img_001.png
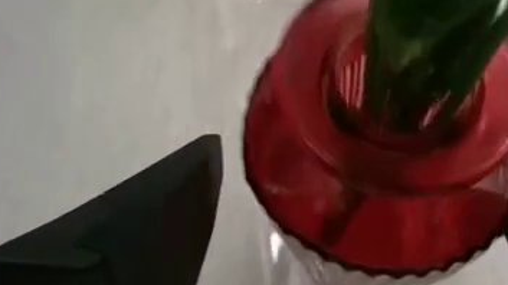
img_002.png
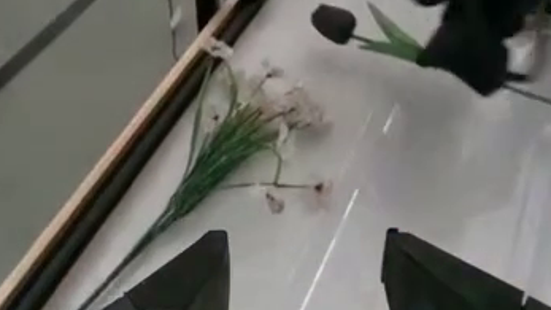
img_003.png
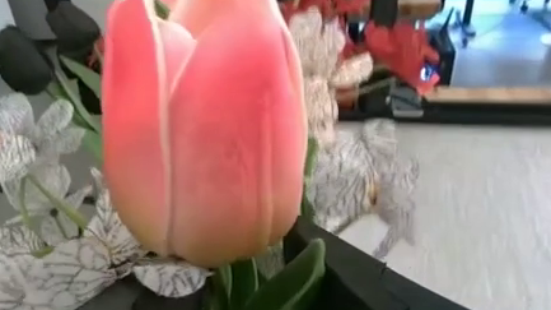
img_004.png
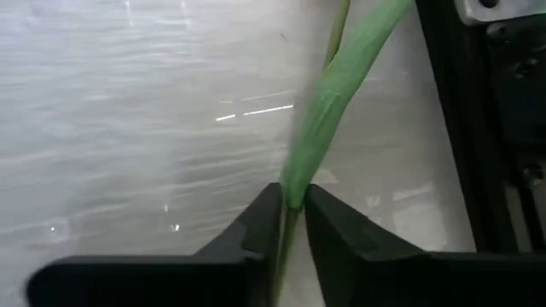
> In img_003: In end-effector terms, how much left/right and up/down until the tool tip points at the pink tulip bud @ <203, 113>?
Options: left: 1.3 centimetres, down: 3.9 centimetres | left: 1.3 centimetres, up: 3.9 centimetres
left: 1.3 centimetres, up: 3.9 centimetres
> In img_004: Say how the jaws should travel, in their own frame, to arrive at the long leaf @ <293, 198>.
left: 0.3 centimetres, up: 0.5 centimetres, back: 0.8 centimetres
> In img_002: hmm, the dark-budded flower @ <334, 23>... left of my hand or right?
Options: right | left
right
